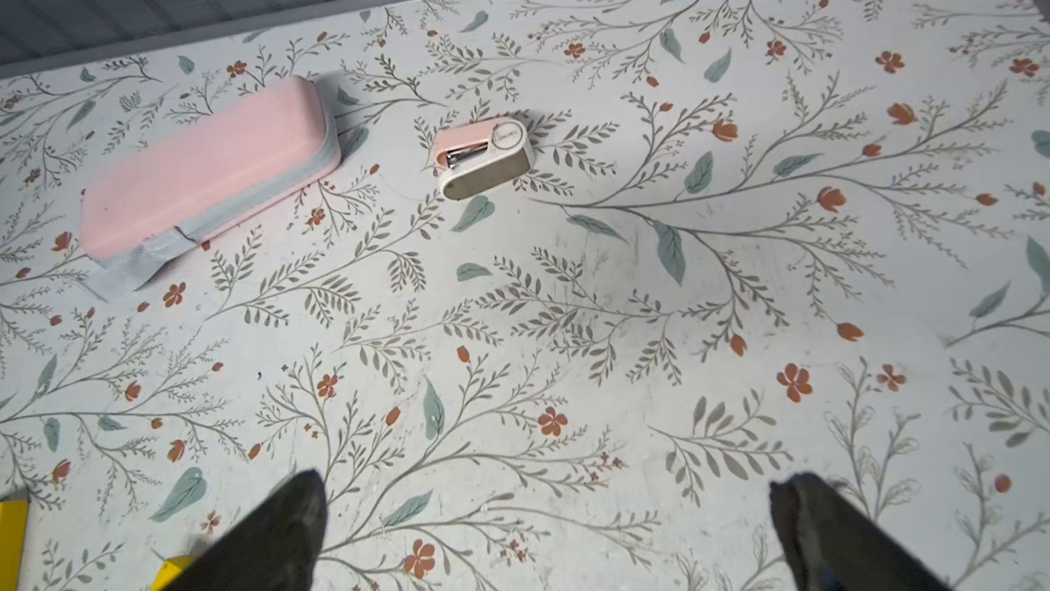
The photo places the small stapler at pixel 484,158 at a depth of 29.4 centimeters.
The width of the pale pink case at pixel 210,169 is 7.2 centimeters.
